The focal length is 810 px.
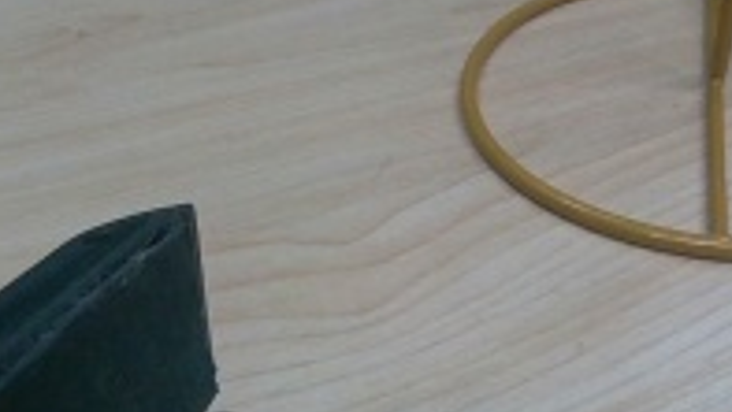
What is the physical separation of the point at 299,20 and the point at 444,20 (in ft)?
0.18

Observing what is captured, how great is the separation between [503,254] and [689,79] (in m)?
0.10

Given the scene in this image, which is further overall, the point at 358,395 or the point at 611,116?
the point at 611,116

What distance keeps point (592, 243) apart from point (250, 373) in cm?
8.7

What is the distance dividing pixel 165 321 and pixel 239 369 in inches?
3.95

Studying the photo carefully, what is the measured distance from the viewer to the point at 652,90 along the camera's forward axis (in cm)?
24.7

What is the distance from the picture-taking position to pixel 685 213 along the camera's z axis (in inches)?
7.90

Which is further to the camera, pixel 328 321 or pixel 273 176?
pixel 273 176

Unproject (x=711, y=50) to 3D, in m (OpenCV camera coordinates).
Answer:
(0.118, -0.054, 0.261)

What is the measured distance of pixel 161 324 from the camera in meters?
0.09

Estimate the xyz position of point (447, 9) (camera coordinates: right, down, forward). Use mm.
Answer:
(32, -75, 308)

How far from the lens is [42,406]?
70 mm

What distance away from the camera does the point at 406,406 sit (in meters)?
0.17

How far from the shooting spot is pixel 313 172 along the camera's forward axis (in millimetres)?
237

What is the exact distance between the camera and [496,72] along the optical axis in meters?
0.27

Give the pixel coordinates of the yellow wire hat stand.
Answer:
(718, 124)

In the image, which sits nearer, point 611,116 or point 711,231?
point 711,231

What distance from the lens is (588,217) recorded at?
201mm
